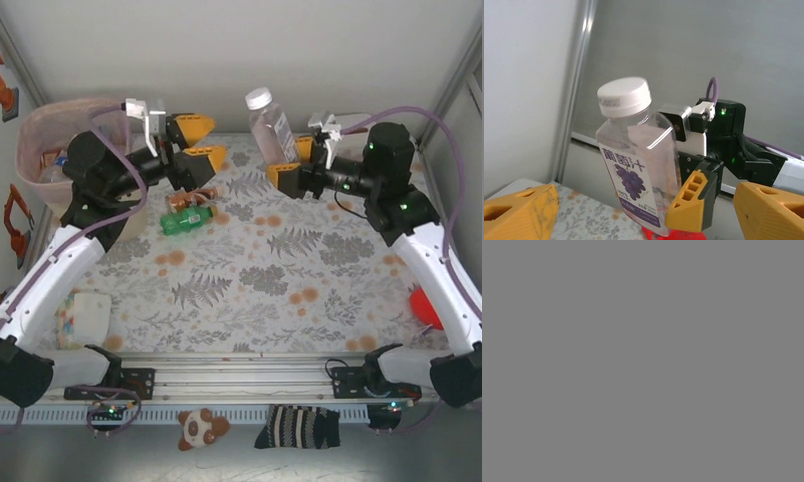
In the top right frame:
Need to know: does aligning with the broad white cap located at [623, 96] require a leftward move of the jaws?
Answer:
yes
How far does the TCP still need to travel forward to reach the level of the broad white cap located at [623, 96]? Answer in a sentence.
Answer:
The approach-axis offset between the TCP and the broad white cap located at [623, 96] is 0.057 m.
